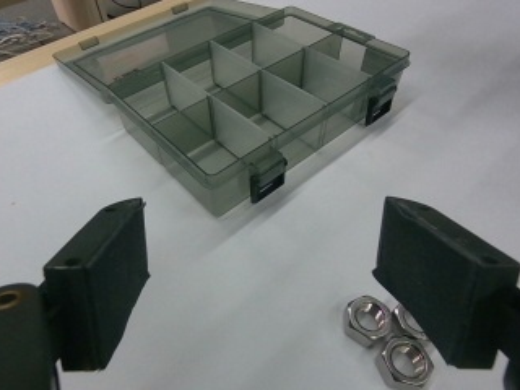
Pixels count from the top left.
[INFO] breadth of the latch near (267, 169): 2.8 cm
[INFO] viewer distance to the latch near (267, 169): 21.2 cm
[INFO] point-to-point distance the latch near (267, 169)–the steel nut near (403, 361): 12.1 cm
